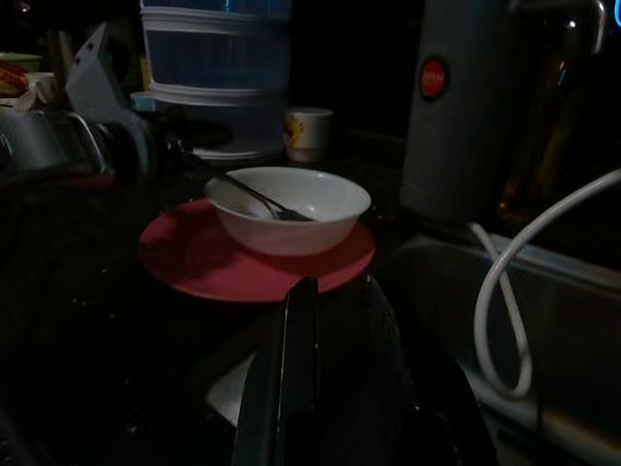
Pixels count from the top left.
The camera sees the spot at pixel x=302, y=260 at a depth of 35.8 cm.
From the look of it, the spot at pixel x=231, y=249 is 37.1 cm from the camera.
The spot at pixel x=176, y=115 and the spot at pixel x=561, y=251 are 41.9 cm apart.
From the lens, the spot at pixel x=176, y=115 is about 31.5 cm away.
